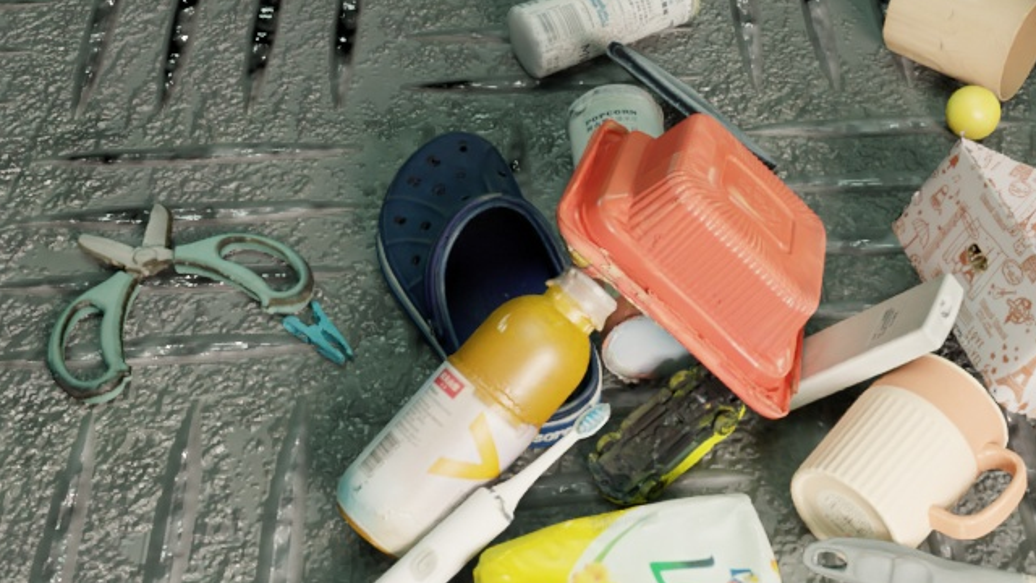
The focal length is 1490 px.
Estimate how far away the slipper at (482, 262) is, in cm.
94.8
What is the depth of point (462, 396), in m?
0.810
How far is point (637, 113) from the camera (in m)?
0.957
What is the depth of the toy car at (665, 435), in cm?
89.8
